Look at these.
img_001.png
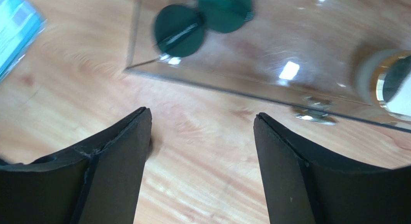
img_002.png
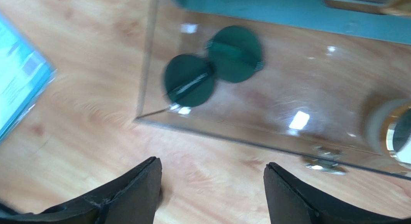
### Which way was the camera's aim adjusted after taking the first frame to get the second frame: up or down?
Up

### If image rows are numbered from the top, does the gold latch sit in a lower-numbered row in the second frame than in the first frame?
No

